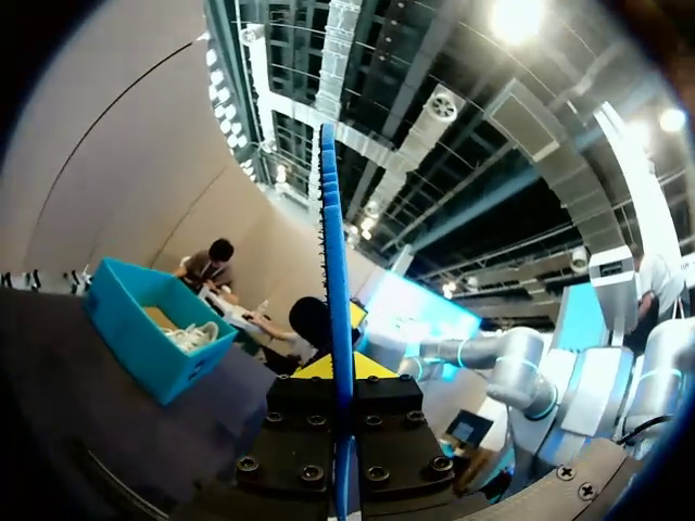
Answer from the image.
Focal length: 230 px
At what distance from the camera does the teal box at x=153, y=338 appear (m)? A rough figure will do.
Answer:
Roughly 0.3 metres.
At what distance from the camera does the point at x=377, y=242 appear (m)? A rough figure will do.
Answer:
Roughly 8.9 metres.
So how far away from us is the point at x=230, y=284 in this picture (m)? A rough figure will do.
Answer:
Roughly 1.9 metres.
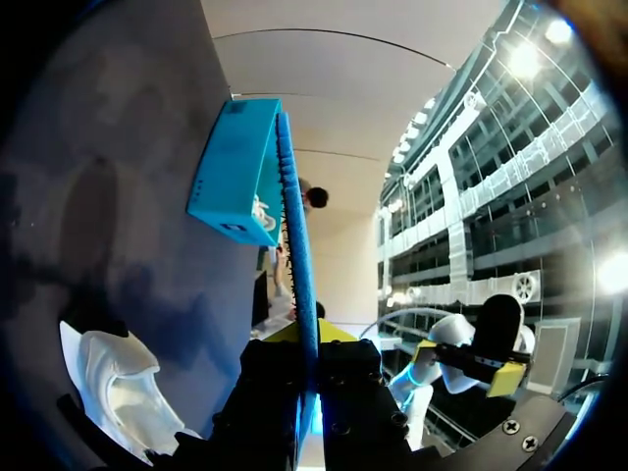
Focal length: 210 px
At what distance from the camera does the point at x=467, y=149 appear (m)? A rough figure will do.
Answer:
Roughly 4.7 metres.
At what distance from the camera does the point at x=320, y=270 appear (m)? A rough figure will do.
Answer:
Roughly 2.4 metres.
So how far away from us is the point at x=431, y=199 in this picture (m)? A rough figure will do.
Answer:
Roughly 6.3 metres.
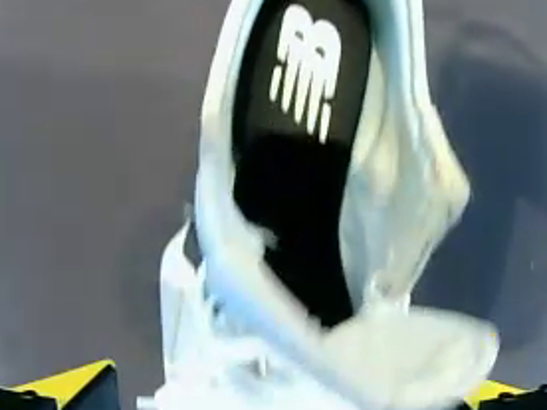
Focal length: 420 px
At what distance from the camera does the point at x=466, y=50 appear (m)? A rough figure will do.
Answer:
Roughly 0.2 metres.
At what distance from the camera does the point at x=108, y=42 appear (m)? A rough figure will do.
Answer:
Roughly 0.2 metres.
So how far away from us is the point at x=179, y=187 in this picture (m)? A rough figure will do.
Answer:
Roughly 0.2 metres.
